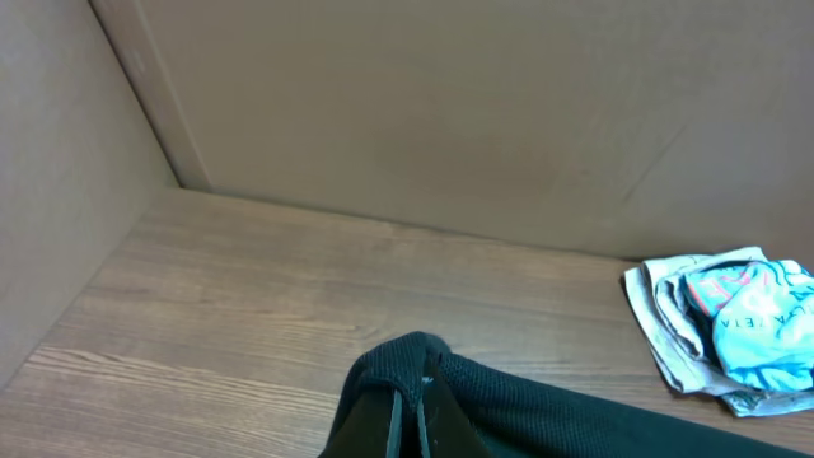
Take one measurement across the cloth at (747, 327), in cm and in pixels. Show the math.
Real span ~ 20.5 cm
Opposite edges: (747, 262), (747, 386)
Apparent span = 386 - 262 = 124 px
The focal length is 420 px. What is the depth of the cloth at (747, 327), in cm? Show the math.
Distance from the camera = focal length * real span / apparent span = 420 * 20.5 / 124 = 69.4 cm
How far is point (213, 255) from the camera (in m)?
0.78
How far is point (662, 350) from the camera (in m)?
0.71
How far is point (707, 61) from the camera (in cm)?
53.0
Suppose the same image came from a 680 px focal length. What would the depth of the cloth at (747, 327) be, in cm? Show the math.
Distance from the camera = focal length * real span / apparent span = 680 * 20.5 / 124 = 112.4 cm
